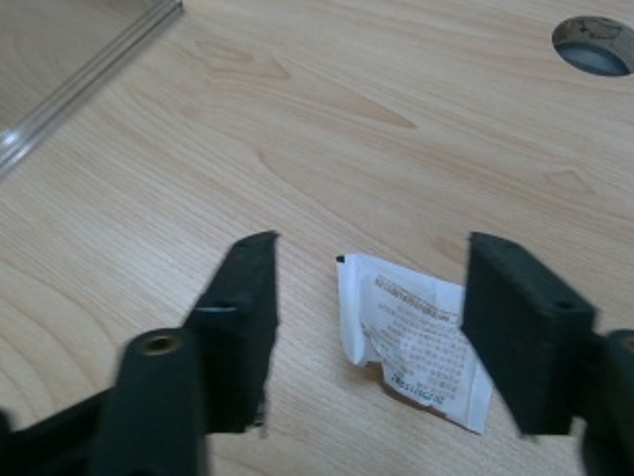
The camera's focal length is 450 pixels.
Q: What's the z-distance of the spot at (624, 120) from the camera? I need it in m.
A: 0.213 m
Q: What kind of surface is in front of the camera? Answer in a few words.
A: A light wood-grain tabletop
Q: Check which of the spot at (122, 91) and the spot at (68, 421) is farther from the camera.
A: the spot at (122, 91)
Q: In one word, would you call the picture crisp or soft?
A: Soft
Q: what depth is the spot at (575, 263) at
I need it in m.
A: 0.178 m
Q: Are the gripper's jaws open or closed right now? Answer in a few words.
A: They are open
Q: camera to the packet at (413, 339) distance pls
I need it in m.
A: 0.162 m
